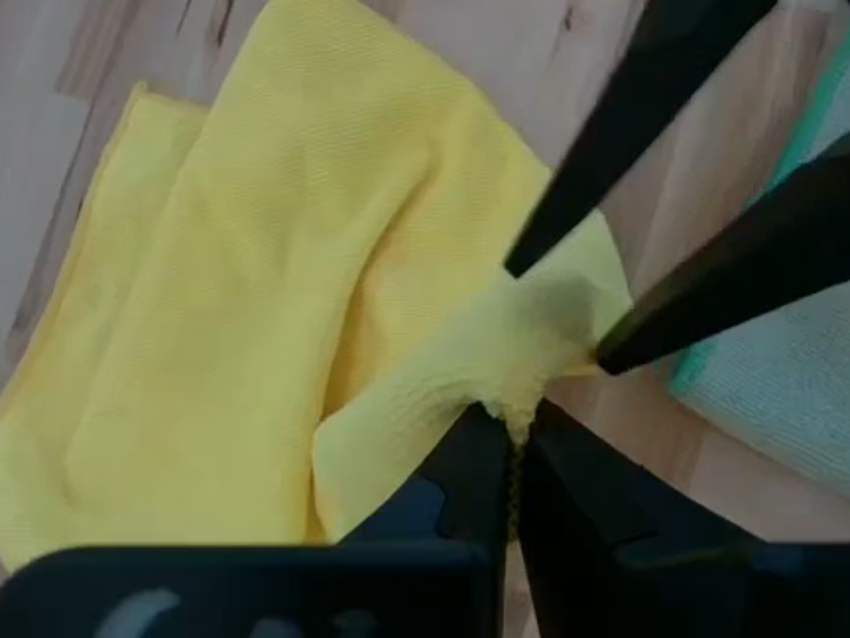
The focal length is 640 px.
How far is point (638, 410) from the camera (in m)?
0.253
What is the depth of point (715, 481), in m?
0.247
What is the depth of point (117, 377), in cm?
26.9
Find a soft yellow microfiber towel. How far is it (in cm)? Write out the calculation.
Location: (288, 318)
Edge pixels: (14, 568), (491, 107)
Size in pixels = √((491 − 14)² + (568 − 107)²) = 663 px
Real size ≈ 27.1 cm
Depth = focal length × real size / size in pixels = 640 × 27.1 / 663 = 26.2 cm
